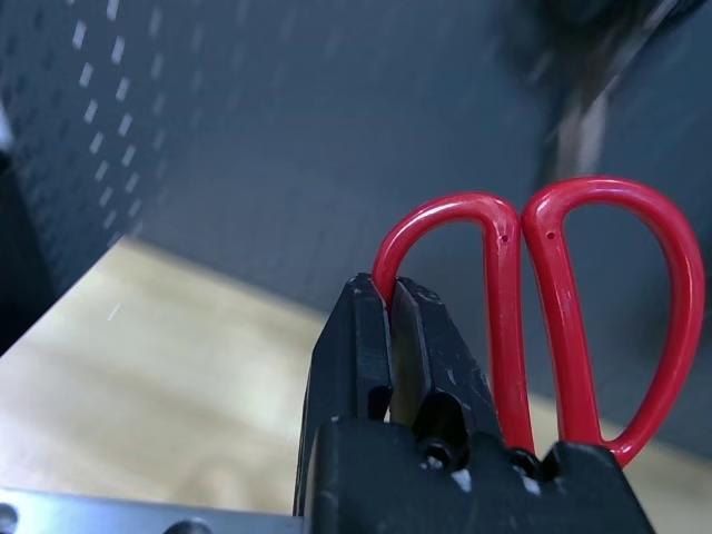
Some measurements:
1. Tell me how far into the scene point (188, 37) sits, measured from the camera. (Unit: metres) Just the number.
0.226
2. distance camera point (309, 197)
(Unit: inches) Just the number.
11.1
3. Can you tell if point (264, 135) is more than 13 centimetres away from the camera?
Yes
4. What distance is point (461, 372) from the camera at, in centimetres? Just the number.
8.5
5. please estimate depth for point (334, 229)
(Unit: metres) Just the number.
0.296
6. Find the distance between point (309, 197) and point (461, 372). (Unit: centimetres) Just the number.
21.3
